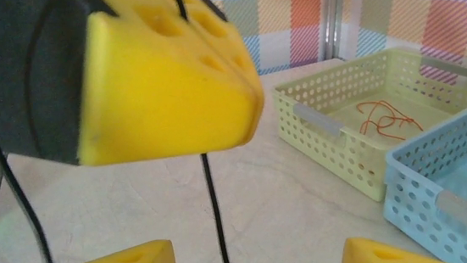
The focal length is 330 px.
**Does moving the blue basket at (457, 178) to the image centre require increasing its x-coordinate?**
No

**A puck slides from the blue basket at (457, 178) horizontally toward the left border of the image. Will it go over the image's central vertical line?**
Yes

